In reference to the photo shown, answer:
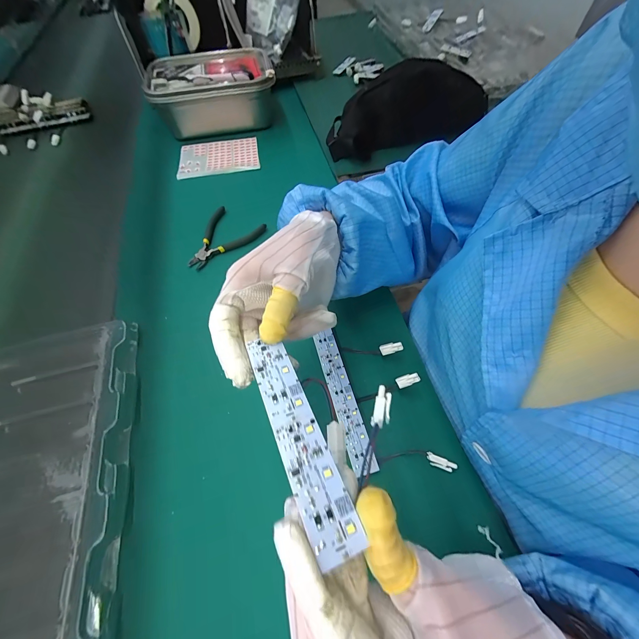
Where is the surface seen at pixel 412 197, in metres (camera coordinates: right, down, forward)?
(0.113, -0.149, 0.343)

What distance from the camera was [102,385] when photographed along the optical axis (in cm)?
30.2

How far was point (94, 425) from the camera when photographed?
0.292 metres

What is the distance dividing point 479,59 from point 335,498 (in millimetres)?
917

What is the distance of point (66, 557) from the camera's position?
241 mm

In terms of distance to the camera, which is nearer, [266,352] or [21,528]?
[266,352]

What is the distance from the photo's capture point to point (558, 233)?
0.542ft

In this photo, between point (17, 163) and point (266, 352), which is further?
point (17, 163)

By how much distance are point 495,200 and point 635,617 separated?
278 mm

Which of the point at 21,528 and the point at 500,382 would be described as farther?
the point at 21,528

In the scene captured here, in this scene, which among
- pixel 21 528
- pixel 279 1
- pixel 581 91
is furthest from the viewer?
pixel 279 1

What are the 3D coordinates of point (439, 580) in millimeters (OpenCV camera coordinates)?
(51, 111, 120)

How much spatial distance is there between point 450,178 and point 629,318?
0.211 metres

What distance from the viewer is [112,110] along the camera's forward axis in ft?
2.151

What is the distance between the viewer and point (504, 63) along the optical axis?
63.4 cm

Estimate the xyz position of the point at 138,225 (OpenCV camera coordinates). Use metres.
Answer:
(-0.453, -0.235, 0.707)

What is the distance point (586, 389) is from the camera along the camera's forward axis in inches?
6.20

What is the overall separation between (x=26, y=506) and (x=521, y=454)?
421 millimetres

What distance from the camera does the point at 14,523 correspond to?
0.257 metres

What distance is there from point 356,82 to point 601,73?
0.651 meters

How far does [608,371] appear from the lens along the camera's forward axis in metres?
0.153

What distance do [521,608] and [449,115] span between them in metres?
0.649

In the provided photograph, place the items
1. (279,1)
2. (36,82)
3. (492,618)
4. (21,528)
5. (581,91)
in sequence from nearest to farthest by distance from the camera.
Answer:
1. (492,618)
2. (581,91)
3. (21,528)
4. (279,1)
5. (36,82)
